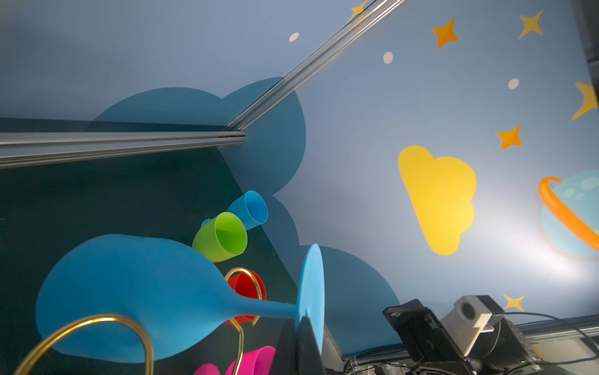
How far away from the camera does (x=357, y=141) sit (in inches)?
26.04

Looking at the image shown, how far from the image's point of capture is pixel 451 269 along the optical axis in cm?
70.3

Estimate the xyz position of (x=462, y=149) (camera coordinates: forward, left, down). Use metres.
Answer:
(0.592, -0.470, -0.153)

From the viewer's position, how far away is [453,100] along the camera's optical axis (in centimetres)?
56.3

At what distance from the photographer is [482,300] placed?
12.24 inches

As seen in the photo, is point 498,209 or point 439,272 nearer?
point 498,209

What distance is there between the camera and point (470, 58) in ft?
1.73

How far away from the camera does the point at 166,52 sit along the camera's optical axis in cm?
32.1

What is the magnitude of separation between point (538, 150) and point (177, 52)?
84.8 centimetres

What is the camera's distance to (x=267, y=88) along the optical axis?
0.64 m

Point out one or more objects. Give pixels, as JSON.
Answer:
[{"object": "blue wine glass", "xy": [129, 292]}]

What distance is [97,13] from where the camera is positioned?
0.746ft

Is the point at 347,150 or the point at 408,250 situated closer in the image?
the point at 347,150

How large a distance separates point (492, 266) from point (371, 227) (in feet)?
1.24

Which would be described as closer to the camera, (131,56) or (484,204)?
(131,56)

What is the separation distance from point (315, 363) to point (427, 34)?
73.2 centimetres

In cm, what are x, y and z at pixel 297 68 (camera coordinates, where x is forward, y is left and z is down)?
(61.5, -0.6, -37.9)

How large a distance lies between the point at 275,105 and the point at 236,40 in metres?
0.33
